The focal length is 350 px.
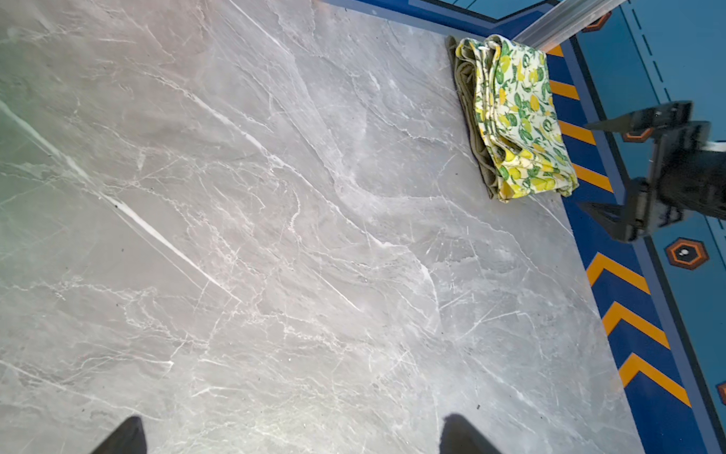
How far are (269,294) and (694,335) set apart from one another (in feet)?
2.23

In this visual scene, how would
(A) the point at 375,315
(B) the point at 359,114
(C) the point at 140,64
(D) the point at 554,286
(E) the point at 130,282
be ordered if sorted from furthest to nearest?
(D) the point at 554,286 → (B) the point at 359,114 → (A) the point at 375,315 → (C) the point at 140,64 → (E) the point at 130,282

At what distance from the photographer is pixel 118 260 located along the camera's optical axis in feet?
0.77

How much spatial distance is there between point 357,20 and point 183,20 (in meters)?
0.24

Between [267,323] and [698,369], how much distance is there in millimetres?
693

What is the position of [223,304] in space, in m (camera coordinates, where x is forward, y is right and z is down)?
(0.276, -0.116, 0.061)

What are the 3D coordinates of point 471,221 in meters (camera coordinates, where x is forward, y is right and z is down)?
(0.514, 0.139, -0.006)

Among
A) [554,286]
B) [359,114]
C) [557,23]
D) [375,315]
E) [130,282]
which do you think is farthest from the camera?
[557,23]

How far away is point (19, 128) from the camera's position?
0.704ft

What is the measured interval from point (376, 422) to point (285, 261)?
16.8 centimetres

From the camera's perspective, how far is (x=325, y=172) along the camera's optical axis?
1.244 ft

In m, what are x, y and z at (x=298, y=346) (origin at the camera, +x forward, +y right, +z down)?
(0.309, -0.059, 0.101)

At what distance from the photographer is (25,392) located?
0.18 meters

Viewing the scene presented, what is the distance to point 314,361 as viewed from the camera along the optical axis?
31.5 cm

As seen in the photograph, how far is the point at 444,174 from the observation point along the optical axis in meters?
0.51

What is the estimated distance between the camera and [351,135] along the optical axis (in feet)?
1.37

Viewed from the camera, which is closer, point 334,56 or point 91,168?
point 91,168

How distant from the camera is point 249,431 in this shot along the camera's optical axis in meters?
0.26

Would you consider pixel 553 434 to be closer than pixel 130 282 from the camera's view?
No

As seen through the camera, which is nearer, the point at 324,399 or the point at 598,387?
the point at 324,399

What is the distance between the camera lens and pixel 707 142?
457mm

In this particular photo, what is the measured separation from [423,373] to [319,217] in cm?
19.1

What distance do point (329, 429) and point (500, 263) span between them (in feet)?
1.08
